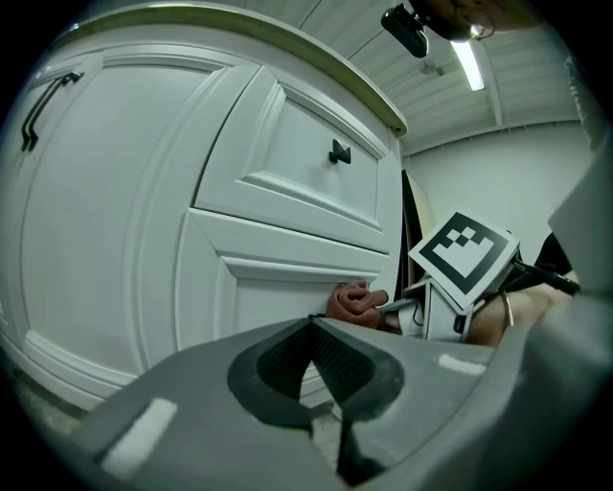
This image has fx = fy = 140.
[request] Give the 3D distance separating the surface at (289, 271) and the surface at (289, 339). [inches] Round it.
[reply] About 3 inches, straight-line.
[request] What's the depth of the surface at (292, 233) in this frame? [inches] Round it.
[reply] Roughly 6 inches from the viewpoint.
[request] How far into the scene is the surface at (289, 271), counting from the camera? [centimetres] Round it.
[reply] Close to 14 centimetres.
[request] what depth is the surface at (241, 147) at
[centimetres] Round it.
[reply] Its depth is about 12 centimetres.
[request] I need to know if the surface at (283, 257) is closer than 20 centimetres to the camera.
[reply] Yep.
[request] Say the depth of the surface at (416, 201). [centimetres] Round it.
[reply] Around 144 centimetres.
